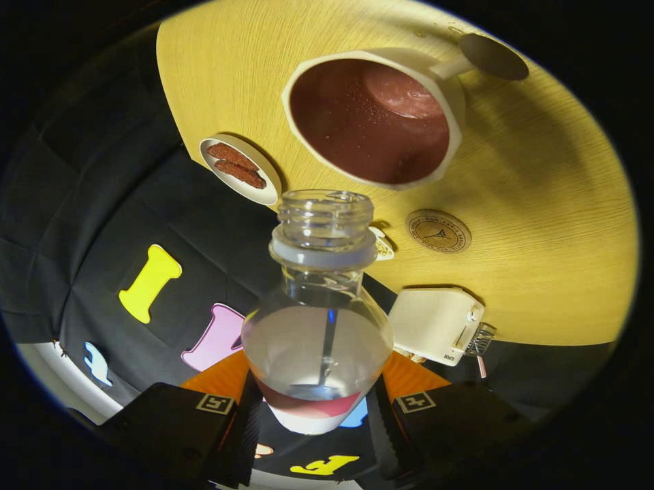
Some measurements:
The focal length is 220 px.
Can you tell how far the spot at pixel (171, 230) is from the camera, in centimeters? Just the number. 63.3
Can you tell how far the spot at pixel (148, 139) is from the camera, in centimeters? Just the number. 54.8
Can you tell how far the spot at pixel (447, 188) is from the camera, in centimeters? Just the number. 20.6
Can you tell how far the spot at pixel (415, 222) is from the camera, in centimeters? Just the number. 29.9
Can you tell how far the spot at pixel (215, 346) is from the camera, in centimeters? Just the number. 59.0
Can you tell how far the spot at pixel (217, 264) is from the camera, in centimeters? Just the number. 63.8
